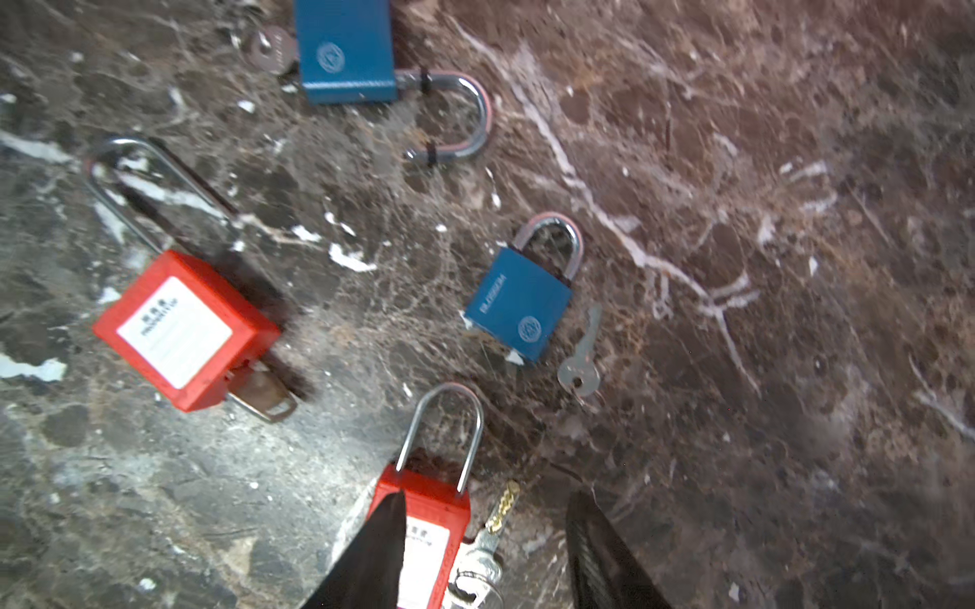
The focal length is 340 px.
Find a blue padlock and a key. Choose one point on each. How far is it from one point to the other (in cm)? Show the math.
Blue padlock: pixel (519, 303), depth: about 14.7 cm
Key: pixel (577, 371), depth: about 16.0 cm
Gap across the image: about 4.1 cm
Depth gap = 16.0 - 14.7 = 1.3 cm
Total distance = sqrt(gap across the image^2 + depth gap^2) = sqrt(4.1^2 + 1.3^2) = 4.3 cm
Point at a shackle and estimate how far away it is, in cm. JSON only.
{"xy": [442, 387], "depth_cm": 14.3}
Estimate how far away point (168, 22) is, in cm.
15.3
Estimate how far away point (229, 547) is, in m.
0.143
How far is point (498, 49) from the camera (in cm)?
16.8
